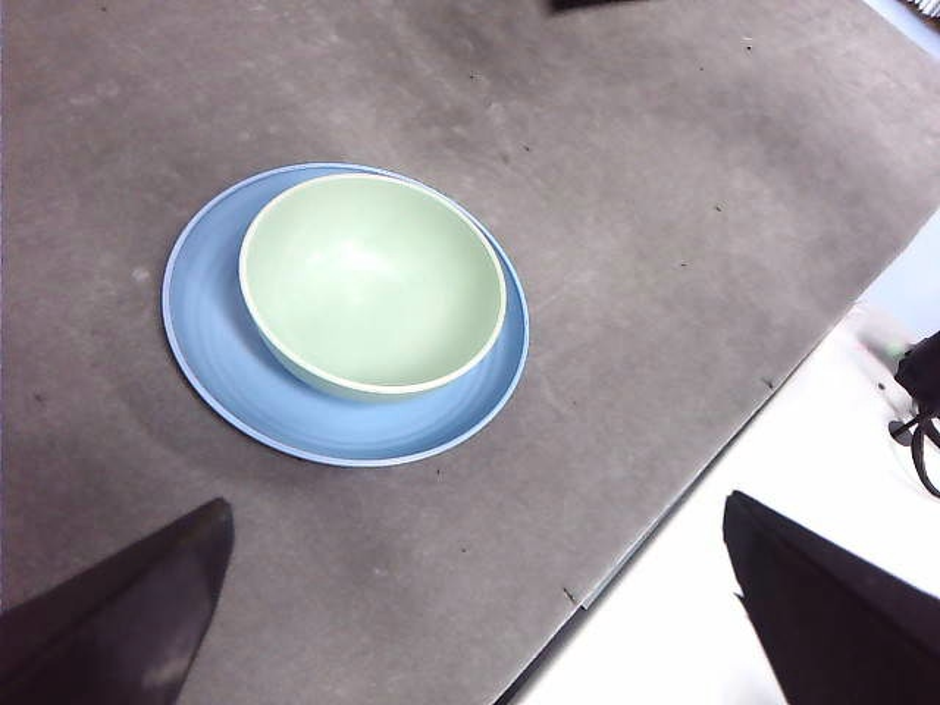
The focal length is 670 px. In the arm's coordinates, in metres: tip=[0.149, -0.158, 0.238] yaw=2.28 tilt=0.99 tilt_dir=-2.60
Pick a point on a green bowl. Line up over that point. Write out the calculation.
Green bowl: pixel (373, 287)
Spot straight below the gripper: (362, 694)
Offset right in the picture ≈ -0.017 m
Offset up in the picture ≈ 0.216 m
Picture right, in the arm's axes = (cos(yaw), sin(yaw)) = (cos(2.28), sin(2.28)) = (-0.651, 0.759)
Picture up, in the arm's axes = (-sin(yaw), cos(yaw)) = (-0.759, -0.651)
Move = offset right × picture right + offset up × picture up = -0.017 × (-0.651, 0.759) + 0.216 × (-0.759, -0.651) = (-0.153, -0.154) m
Target = tip + move = (0.149, -0.158) + (-0.153, -0.154) = (-0.004, -0.312) m
Length of the move = √((-0.153)² + (-0.154)²) = 0.217 m
Lined up before moving (within 0.02 m)? 0.217 ≥ 0.02, so no
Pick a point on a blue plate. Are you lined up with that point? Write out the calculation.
Blue plate: pixel (221, 351)
Spot straight below the gripper: (362, 694)
Offset right in the picture ≈ -0.094 m
Offset up in the picture ≈ 0.159 m
Picture right, in the arm's axes = (cos(yaw), sin(yaw)) = (cos(2.28), sin(2.28)) = (-0.651, 0.759)
Picture up, in the arm's axes = (-sin(yaw), cos(yaw)) = (-0.759, -0.651)
Move = offset right × picture right + offset up × picture up = -0.094 × (-0.651, 0.759) + 0.159 × (-0.759, -0.651) = (-0.059, -0.175) m
Target = tip + move = (0.149, -0.158) + (-0.059, -0.175) = (0.090, -0.333) m
Length of the move = √((-0.059)² + (-0.175)²) = 0.185 m
Lined up (within 0.02 m)? 0.185 ≥ 0.02, so no
